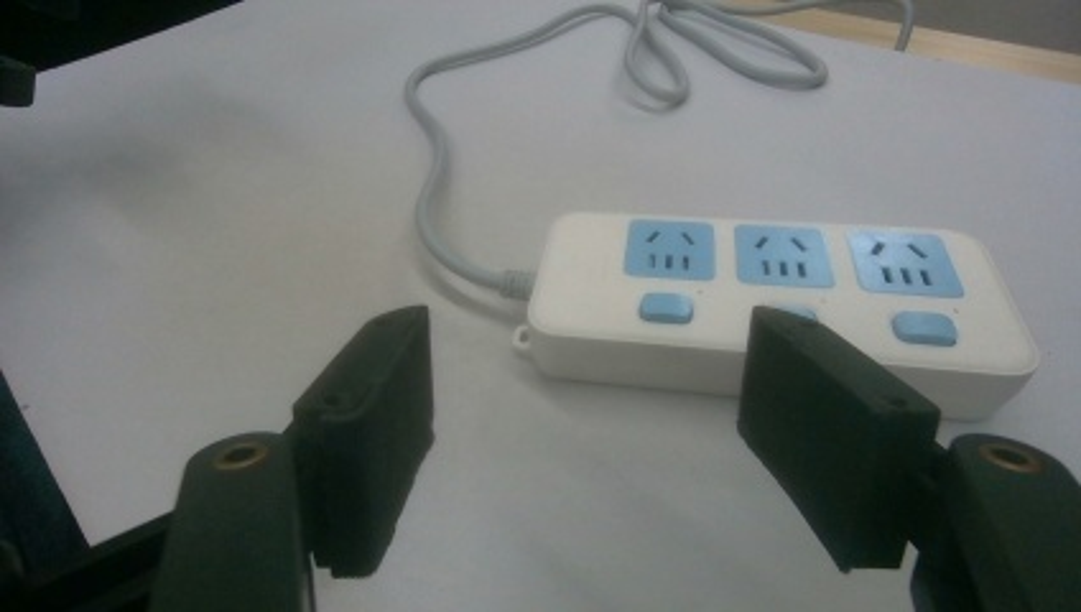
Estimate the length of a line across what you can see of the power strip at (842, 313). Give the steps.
Physical size ≈ 16.4 cm
Edges: (536, 282), (1028, 332)
Size in the image = √((1028 − 536)² + (332 − 282)²) = 495 px
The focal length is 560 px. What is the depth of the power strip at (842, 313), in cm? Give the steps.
Depth = focal length × physical size ÷ size in the image = 560 × 16.4 ÷ 495 = 18.6 cm
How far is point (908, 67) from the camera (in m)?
0.355
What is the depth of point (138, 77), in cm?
44.7
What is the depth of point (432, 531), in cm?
18.2
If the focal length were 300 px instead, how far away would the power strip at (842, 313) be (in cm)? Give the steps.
Depth = focal length × physical size ÷ size in the image = 300 × 16.4 ÷ 495 = 9.9 cm
